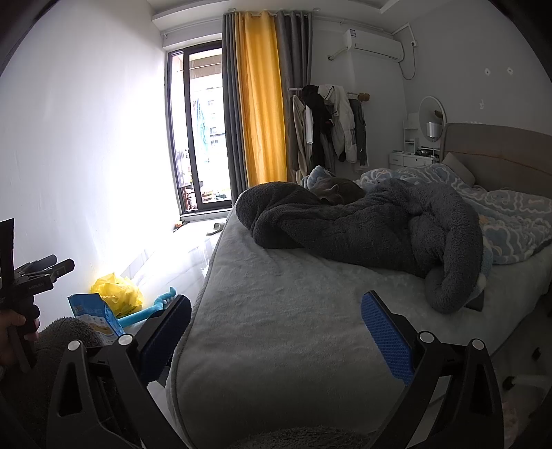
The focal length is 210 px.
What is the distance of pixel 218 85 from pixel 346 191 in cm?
226.9

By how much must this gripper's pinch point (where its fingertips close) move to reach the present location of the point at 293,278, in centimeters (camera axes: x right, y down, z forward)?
(3.8, 6.4, 33.3)

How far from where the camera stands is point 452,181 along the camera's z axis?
113.5 cm

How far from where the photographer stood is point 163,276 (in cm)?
131.9

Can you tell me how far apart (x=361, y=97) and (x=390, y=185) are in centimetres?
196.9

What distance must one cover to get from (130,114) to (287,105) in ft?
5.002

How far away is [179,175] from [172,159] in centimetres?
23.6

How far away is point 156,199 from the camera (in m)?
1.870

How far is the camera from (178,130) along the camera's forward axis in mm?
2205

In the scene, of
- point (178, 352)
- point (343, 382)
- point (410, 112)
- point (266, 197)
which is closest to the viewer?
point (343, 382)

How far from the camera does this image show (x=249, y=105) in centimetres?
188.5

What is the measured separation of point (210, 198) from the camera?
8.584ft

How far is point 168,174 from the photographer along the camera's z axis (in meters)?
2.191

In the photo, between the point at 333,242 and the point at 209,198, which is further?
the point at 209,198

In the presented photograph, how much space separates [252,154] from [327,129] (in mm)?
813

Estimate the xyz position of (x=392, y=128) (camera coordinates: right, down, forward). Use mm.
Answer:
(1479, -1323, 2153)

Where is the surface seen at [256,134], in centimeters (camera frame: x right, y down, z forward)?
(-19.1, -99.6, 199.2)

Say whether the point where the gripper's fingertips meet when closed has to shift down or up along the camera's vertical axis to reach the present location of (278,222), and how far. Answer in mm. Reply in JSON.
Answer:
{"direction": "up", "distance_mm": 65}

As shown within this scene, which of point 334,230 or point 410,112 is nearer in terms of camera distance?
point 334,230

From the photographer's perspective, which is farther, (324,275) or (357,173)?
(357,173)

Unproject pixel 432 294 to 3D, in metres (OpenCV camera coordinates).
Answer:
(0.293, 0.115, 0.304)

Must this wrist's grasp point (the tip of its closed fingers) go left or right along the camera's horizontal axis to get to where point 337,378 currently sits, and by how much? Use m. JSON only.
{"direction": "right", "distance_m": 0.079}

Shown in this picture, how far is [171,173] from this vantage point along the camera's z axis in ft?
7.434

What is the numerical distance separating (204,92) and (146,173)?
1.268 meters

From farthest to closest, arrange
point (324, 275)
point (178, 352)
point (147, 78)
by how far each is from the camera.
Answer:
point (147, 78) > point (324, 275) > point (178, 352)

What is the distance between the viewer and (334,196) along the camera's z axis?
73.6 cm

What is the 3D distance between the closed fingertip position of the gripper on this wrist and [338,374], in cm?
19.4
